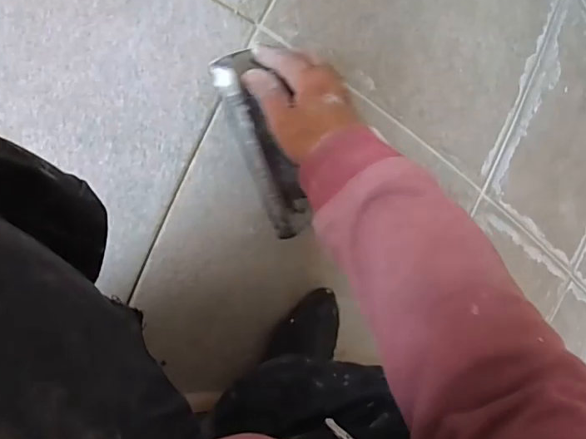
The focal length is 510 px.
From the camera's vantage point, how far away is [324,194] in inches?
14.34

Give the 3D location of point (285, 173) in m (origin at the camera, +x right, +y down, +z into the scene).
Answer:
(-0.006, -0.038, 0.426)

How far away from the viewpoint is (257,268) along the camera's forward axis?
20.22 inches

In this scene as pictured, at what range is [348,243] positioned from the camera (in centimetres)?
33.6

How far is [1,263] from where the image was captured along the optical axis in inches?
4.58

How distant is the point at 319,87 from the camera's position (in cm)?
36.6

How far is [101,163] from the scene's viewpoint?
0.40m

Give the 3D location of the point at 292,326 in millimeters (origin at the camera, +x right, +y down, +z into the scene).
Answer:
(0, 118, 558)

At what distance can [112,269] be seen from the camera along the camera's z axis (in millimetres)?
433

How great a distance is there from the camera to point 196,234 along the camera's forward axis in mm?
465

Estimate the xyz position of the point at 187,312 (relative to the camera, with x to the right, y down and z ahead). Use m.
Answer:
(-0.103, 0.091, 0.490)

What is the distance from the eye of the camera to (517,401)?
9.40 inches
